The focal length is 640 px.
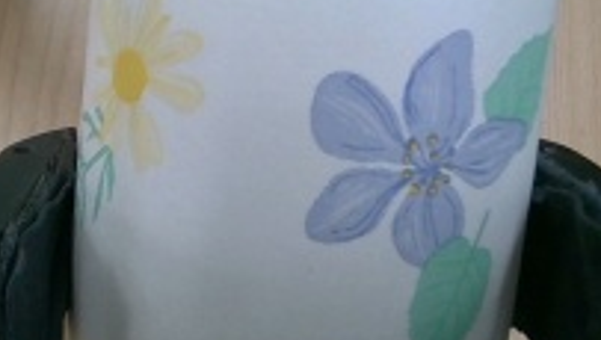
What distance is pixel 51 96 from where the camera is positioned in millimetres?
196

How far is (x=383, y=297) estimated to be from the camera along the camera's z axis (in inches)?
2.80

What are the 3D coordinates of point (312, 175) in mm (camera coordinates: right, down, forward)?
(1, 1, 67)

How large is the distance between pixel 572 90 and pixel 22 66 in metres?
0.192

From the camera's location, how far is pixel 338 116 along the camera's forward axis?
0.216 feet

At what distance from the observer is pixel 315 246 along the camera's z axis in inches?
2.71

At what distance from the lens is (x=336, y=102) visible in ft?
0.215

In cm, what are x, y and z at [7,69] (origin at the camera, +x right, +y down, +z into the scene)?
(-9.4, -3.2, 19.4)

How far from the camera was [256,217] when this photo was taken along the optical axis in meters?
0.068

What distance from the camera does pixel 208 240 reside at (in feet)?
0.226

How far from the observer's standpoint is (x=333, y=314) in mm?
70

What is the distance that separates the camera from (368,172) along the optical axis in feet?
0.223

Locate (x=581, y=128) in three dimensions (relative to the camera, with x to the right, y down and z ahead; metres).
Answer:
(0.098, -0.015, 0.242)
